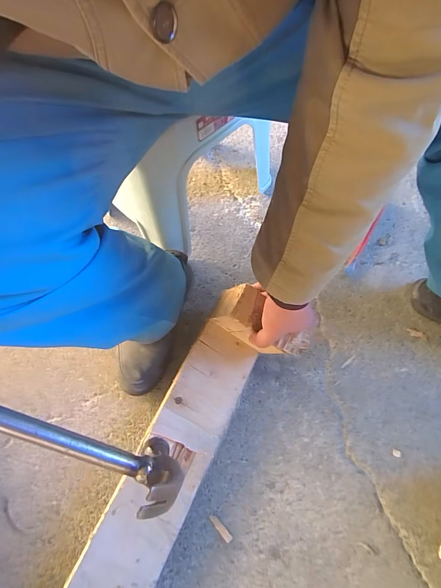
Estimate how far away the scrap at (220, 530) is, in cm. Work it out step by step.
Edge pixels: (211, 515), (230, 542)
Physical span ~ 5.3 cm
Span in the image = sqrt((230 - 211)**2 + (542 - 515)**2) = 33 px
Focal length ~ 320 px
Depth = focal length * physical span / span in the image = 320 * 5.3 / 33 = 51.4 cm
